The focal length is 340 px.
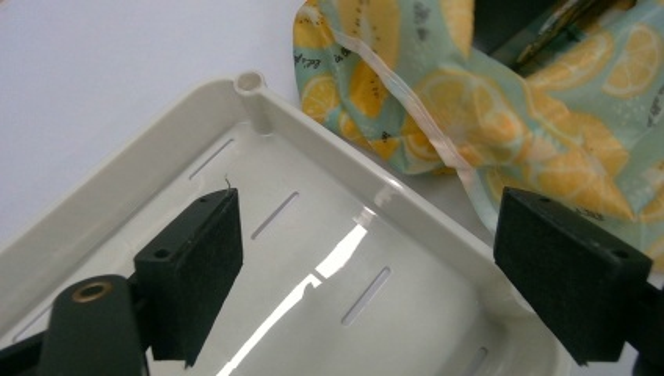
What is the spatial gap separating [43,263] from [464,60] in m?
0.22

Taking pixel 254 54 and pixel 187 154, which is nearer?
pixel 187 154

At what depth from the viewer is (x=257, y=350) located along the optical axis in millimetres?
161

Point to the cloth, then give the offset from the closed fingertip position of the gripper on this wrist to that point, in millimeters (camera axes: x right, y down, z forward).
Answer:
[470, 101], offset (37, -37, 1)

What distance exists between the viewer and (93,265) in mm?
184

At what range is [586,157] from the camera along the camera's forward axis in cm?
11.4

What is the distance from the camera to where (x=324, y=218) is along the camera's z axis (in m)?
0.18

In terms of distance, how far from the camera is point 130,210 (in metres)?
0.19

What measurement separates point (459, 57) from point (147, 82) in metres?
0.21

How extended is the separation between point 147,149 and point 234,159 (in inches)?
1.81

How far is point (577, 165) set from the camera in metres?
0.11

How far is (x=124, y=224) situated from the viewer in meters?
0.19

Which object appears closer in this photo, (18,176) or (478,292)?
(478,292)

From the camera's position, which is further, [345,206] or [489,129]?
[345,206]

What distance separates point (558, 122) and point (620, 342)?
0.07 meters

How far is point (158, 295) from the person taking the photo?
0.07 metres

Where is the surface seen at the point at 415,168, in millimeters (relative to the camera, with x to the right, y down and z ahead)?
(38, -9, 157)

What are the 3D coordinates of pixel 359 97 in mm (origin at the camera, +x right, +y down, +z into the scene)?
(14, -47, 177)
